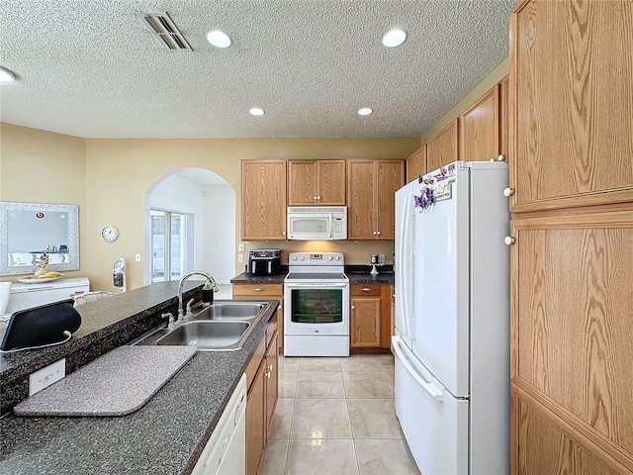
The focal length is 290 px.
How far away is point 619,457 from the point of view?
2.65 feet

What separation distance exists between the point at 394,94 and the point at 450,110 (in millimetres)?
776

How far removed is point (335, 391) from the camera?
2699 mm

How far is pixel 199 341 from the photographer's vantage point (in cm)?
182

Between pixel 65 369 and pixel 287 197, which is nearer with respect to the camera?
pixel 65 369

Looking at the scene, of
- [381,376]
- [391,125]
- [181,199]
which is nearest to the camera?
[381,376]

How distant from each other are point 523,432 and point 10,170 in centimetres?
544

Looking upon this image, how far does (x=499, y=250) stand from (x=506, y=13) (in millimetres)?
1498

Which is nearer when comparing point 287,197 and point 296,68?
point 296,68

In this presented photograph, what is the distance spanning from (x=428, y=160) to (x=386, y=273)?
1.68m

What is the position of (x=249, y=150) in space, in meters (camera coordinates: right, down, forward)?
(-0.93, -1.20, 4.07)

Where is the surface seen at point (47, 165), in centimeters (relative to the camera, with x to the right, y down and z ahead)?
(-351, -94, 383)

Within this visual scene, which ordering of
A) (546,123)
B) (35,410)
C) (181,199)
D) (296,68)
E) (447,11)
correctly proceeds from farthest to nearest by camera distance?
(181,199) > (296,68) > (447,11) > (546,123) > (35,410)

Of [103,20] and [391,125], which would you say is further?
[391,125]

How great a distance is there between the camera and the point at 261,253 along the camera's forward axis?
12.6 ft

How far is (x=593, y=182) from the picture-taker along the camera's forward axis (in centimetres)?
87

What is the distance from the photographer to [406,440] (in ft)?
6.61

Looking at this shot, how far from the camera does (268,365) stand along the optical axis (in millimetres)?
1855

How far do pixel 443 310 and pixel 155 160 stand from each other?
4.17 metres

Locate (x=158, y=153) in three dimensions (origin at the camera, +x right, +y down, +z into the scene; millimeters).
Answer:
(-2205, -1168, 4094)

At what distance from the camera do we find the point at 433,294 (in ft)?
5.05

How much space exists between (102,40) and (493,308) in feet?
9.59

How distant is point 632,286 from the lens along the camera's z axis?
2.57 feet
